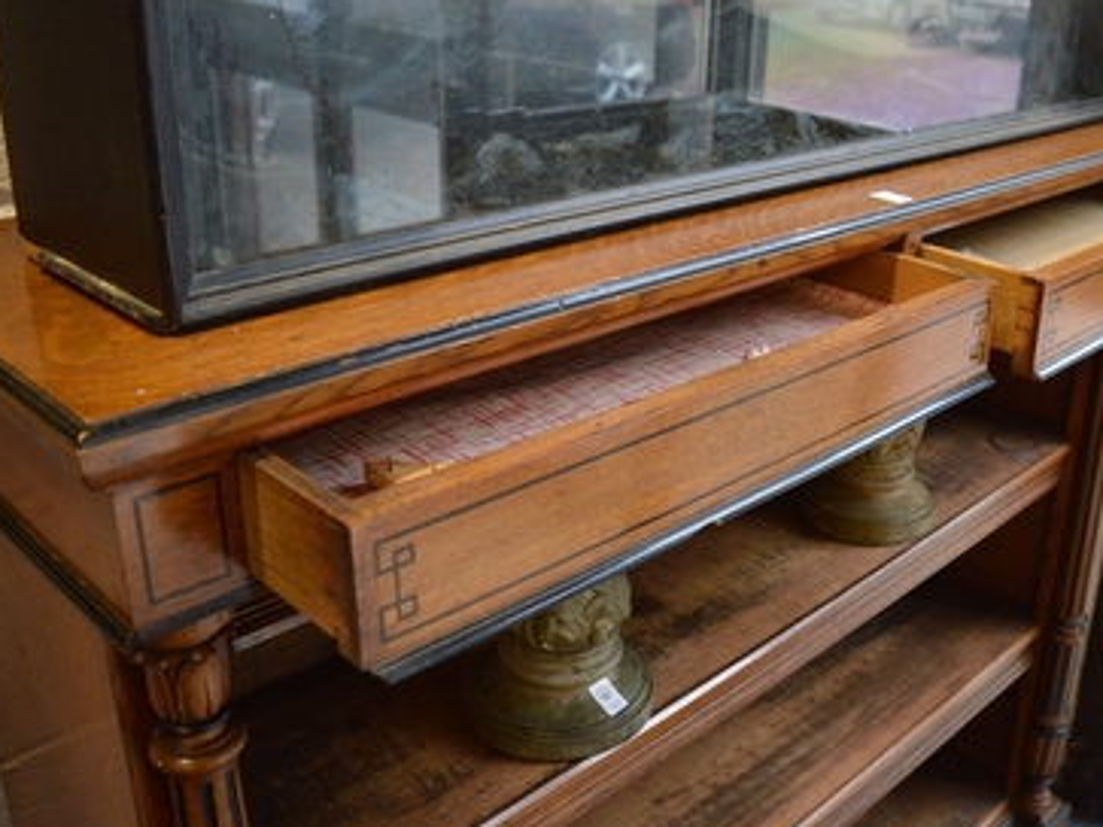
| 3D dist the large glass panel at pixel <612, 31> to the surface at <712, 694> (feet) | 2 |
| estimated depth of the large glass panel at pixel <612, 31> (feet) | 6 |
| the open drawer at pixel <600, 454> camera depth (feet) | 5 |
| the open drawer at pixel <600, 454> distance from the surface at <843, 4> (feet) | 2 |
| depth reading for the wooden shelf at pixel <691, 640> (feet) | 6 |
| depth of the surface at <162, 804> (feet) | 5 |
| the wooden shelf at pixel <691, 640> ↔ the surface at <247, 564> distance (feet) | 2 |
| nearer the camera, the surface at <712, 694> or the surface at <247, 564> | surface at <247, 564> |
